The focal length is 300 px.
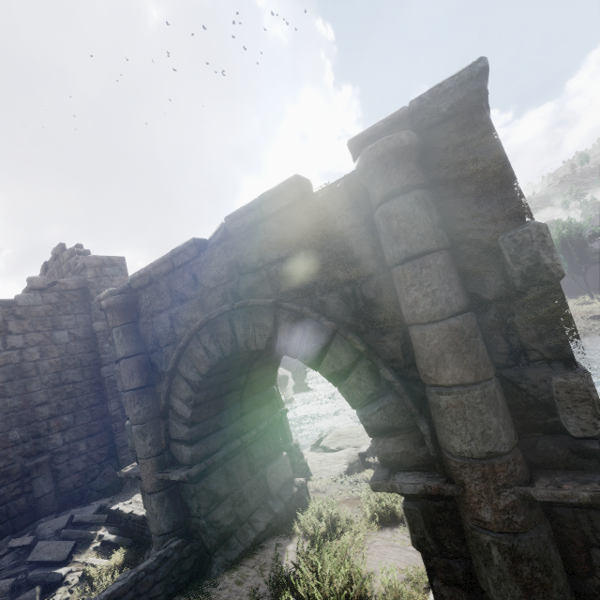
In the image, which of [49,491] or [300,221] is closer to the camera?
[300,221]

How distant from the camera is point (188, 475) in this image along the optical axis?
5.07 meters

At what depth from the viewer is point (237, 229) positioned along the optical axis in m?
4.40

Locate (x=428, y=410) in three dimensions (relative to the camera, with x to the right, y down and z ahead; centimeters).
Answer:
(138, 118, 321)

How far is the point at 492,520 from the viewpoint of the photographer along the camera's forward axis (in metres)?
2.62

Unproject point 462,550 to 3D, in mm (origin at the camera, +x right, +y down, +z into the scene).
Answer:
(1691, 2607, 3119)

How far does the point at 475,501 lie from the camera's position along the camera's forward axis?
8.93 ft

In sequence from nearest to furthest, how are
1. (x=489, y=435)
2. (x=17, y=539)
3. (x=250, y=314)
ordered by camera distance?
(x=489, y=435) → (x=250, y=314) → (x=17, y=539)

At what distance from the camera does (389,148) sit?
2.88 m

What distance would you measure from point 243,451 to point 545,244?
20.6ft

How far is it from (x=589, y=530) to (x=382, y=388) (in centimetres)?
201

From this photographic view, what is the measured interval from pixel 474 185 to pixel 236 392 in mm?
5385

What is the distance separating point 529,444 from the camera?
2.77m

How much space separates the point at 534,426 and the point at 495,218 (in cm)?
193

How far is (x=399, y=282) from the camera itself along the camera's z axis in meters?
3.06

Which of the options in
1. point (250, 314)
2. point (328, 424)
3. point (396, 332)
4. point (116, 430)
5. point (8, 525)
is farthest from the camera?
point (328, 424)

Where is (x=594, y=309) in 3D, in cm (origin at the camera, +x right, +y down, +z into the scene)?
(2591, 86, 2636)

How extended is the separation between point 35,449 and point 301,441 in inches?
425

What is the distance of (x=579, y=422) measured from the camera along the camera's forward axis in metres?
2.53

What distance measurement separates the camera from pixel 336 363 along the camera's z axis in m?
3.71

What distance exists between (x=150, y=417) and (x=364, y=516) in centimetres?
502

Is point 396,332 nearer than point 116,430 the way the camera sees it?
Yes

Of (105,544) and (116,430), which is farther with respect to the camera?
(116,430)
